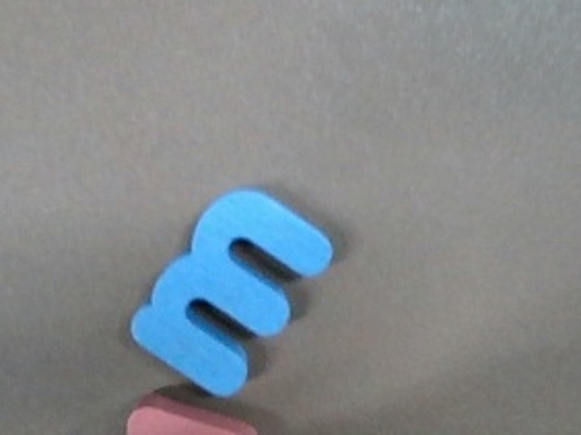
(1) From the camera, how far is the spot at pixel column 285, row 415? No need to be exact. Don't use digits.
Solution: One hundred fifty-eight millimetres.
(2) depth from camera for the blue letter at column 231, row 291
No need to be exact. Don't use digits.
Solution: One hundred forty-nine millimetres.
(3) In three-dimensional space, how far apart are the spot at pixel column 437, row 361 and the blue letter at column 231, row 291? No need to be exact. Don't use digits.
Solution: Forty-three millimetres.
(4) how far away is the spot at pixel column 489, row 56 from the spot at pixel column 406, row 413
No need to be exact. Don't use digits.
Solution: Seventy-one millimetres.
